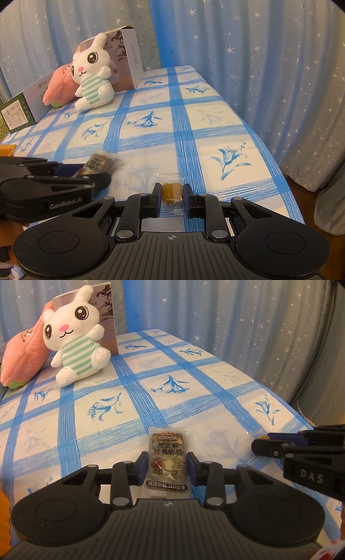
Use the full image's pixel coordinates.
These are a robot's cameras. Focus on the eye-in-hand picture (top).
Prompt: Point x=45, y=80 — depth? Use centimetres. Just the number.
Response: 42.6

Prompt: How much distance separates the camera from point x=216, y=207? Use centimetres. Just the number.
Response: 8.0

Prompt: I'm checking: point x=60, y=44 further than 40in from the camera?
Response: nope

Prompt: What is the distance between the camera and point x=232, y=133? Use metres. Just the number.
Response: 0.238

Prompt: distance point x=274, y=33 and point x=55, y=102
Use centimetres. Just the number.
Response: 78.7

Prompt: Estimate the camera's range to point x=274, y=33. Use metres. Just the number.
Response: 0.371

